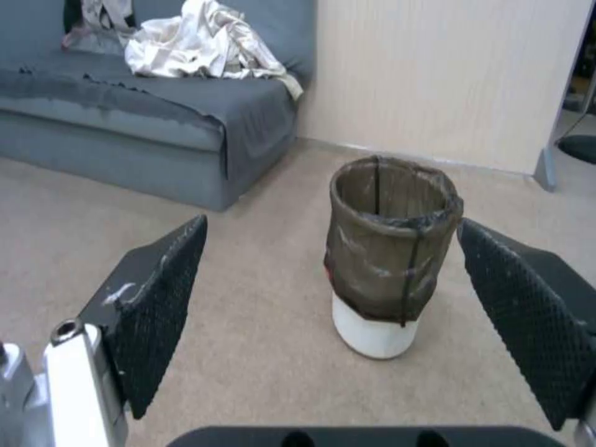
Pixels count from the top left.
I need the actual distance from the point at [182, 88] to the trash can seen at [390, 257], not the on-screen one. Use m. 0.857 metres.
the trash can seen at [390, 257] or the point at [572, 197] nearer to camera The trash can seen at [390, 257].
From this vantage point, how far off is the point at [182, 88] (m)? 1.040 metres.
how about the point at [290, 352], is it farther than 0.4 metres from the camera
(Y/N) Y.
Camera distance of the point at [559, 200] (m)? 1.240 metres.
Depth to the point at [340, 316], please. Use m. 0.643 metres.
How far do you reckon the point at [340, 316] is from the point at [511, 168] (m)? 1.258 metres.
